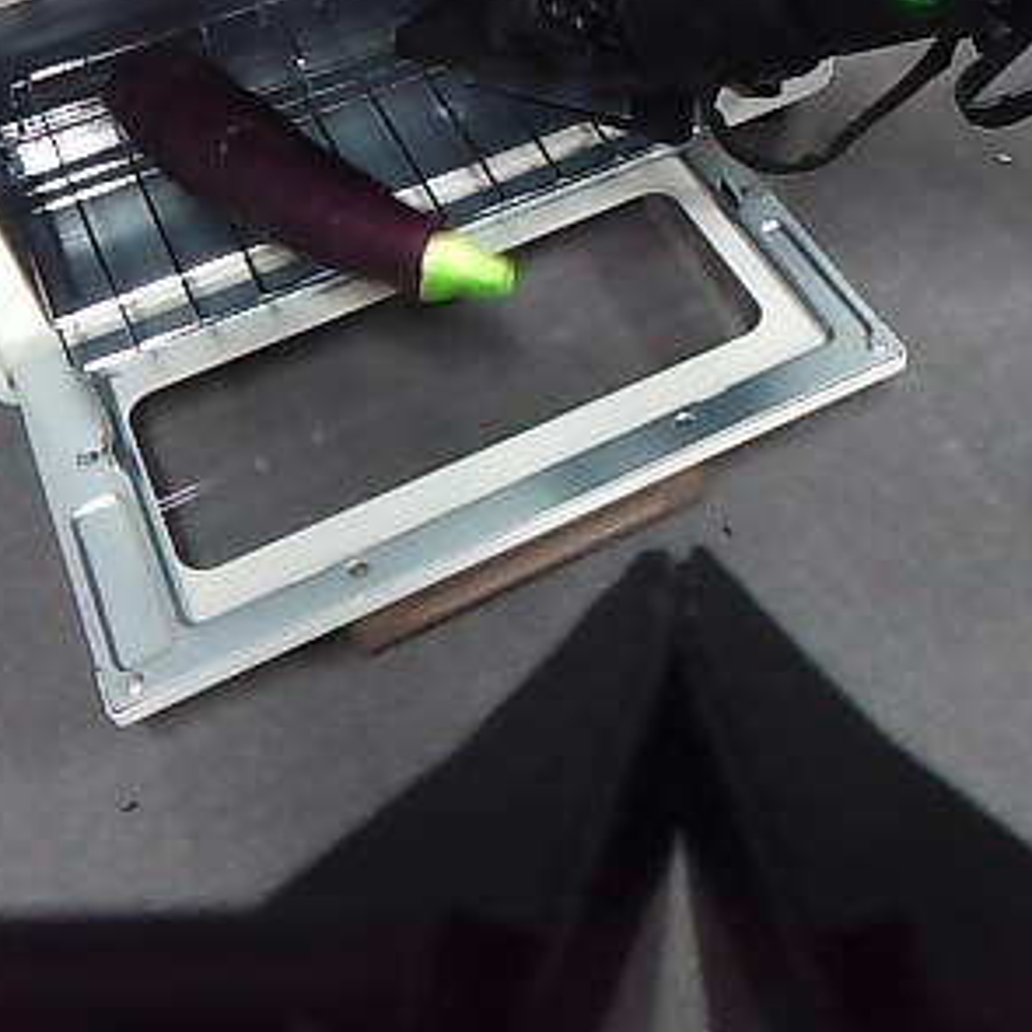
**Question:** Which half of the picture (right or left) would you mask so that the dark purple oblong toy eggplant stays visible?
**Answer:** Right.

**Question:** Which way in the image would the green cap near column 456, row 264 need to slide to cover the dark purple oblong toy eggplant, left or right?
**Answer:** Left.

